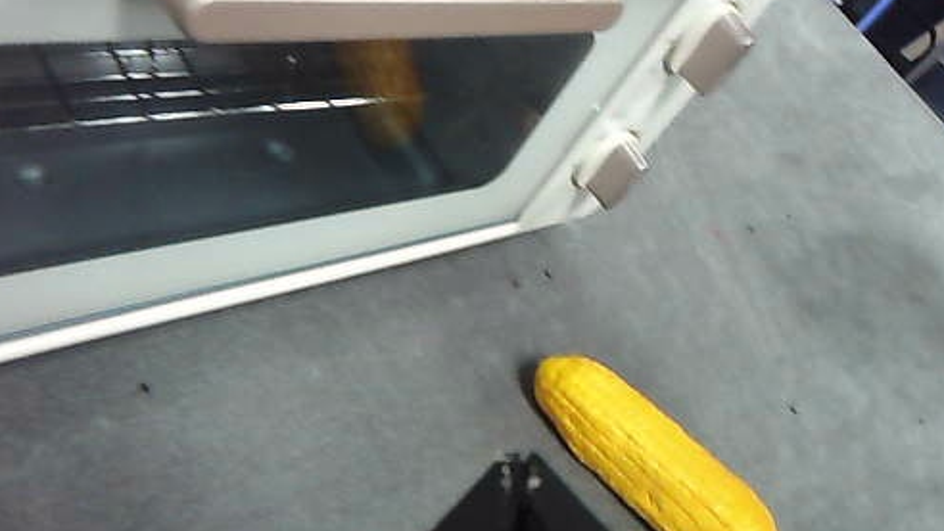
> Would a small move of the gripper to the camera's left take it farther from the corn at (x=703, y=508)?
Yes.
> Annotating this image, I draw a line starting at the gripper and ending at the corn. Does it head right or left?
Right.
